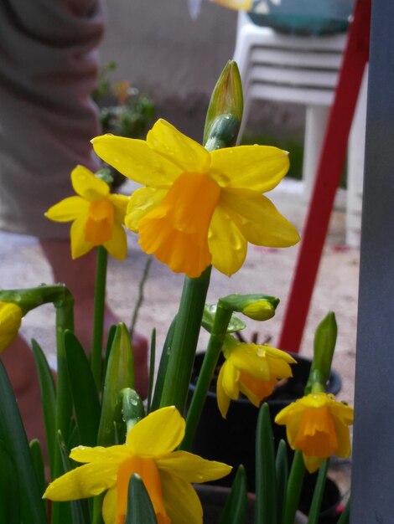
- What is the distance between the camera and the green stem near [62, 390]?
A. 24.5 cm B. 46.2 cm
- B. 46.2 cm
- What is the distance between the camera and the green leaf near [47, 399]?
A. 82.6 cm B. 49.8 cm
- B. 49.8 cm
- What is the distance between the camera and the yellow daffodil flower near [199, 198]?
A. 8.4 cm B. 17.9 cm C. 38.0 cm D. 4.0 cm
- C. 38.0 cm
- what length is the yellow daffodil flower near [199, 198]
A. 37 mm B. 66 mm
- B. 66 mm
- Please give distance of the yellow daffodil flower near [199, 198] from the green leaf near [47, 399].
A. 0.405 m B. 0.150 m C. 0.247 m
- B. 0.150 m
